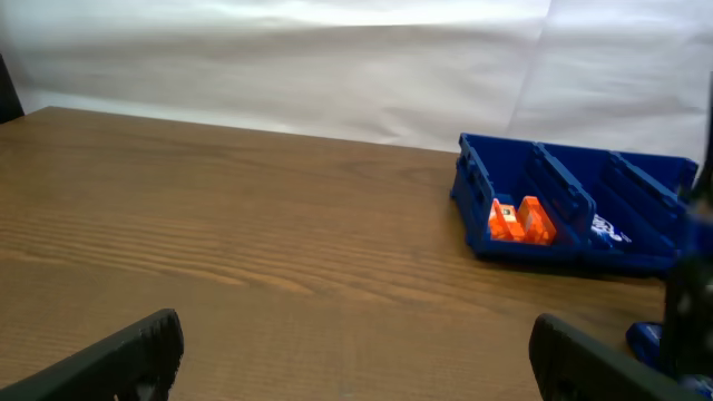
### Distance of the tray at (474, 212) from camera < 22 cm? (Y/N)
N

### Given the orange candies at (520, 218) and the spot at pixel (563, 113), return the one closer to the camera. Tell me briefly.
The orange candies at (520, 218) is in front.

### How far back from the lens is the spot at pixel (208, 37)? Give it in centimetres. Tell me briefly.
Maybe 53.1 cm.

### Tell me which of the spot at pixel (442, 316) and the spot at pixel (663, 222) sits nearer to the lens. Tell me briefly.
The closer one is the spot at pixel (442, 316).

